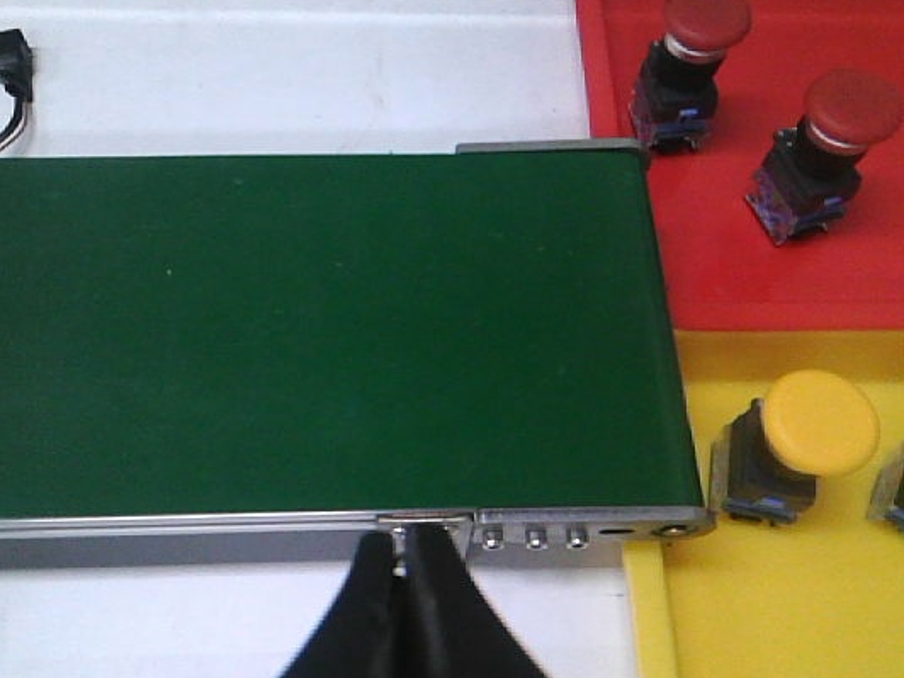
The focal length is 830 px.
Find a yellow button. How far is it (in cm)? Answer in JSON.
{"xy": [819, 420], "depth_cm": 28.1}
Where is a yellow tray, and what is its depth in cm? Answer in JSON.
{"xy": [792, 644], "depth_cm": 32.1}
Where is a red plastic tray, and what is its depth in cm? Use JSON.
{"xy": [875, 274], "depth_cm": 38.9}
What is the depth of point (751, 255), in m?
0.393
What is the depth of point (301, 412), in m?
0.292
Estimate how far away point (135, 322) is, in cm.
30.6
